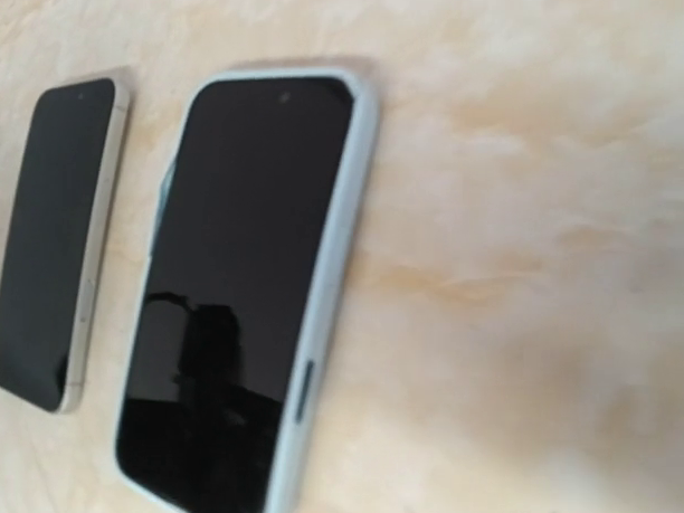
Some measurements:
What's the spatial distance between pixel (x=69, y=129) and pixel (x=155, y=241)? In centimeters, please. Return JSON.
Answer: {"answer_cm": 8.6}
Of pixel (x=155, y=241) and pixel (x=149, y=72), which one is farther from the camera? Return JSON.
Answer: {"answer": "pixel (x=149, y=72)"}
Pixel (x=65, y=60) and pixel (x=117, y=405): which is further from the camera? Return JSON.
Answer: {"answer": "pixel (x=65, y=60)"}
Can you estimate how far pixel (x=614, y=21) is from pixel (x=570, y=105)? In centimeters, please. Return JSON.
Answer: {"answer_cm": 2.8}
